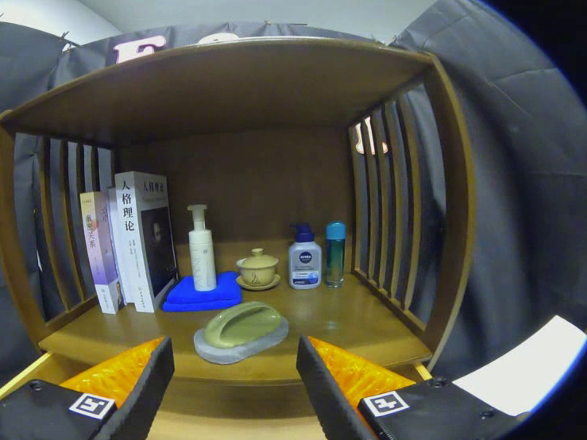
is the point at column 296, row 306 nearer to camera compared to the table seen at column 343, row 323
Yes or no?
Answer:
no
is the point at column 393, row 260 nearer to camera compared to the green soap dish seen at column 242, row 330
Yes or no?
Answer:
no
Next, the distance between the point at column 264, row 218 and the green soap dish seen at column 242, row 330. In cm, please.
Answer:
31.4 cm
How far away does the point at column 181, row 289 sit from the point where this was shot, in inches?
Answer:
16.3 in
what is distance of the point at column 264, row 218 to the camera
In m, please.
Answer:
0.552 m
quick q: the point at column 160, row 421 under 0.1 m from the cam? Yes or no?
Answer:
no
